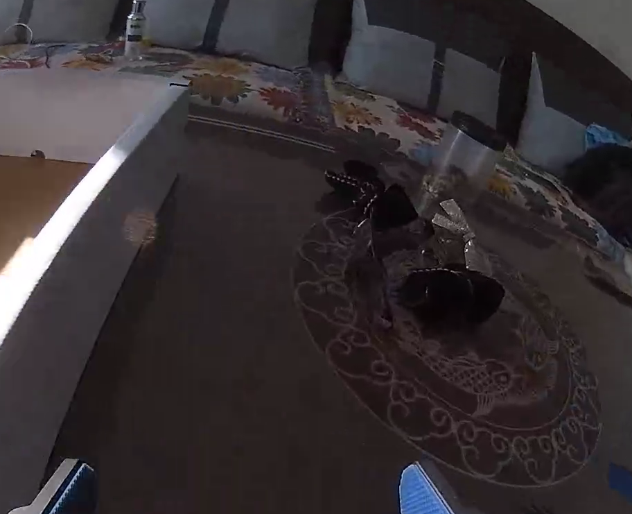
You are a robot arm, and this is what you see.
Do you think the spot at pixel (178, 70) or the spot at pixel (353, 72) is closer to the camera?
The spot at pixel (178, 70).
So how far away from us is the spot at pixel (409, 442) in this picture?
About 25.5 cm.
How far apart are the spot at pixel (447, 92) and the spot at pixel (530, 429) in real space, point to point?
About 119.1 cm.
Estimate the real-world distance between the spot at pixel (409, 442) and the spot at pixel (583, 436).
About 20.7 cm.
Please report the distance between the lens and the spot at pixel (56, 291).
About 15.9 cm.
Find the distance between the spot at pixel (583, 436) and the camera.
About 31.9 cm.
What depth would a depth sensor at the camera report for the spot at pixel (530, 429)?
About 30.3 cm.
